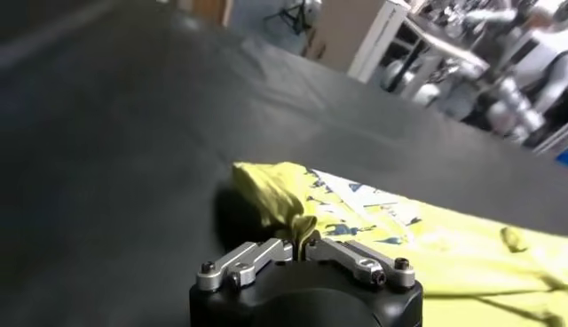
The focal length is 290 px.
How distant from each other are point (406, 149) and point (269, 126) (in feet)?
0.79

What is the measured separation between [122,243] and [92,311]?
0.149ft

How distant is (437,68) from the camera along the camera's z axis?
2.17m

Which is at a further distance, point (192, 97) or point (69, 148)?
point (192, 97)

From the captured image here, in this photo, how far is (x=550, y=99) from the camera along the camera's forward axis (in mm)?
1649

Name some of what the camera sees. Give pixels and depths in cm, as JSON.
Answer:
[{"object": "table", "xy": [115, 151], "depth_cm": 25.5}, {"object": "t-shirt", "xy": [275, 200], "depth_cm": 25.5}]

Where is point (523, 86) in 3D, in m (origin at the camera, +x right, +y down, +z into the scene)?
(1.481, -0.480, 1.788)

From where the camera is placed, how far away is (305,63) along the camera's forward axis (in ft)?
1.82

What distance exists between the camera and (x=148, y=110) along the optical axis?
30.8 cm

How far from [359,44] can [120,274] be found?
1.21 m

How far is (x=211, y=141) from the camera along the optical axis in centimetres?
31.2

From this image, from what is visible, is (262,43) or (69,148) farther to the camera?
(262,43)

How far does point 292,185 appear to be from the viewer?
0.27 metres

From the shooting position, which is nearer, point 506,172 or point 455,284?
point 455,284

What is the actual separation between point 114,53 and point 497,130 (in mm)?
2320

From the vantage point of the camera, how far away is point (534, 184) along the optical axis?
0.58 meters

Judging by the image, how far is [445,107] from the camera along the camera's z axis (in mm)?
3392

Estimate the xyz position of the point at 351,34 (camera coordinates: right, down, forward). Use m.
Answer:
(0.292, -0.561, 1.255)
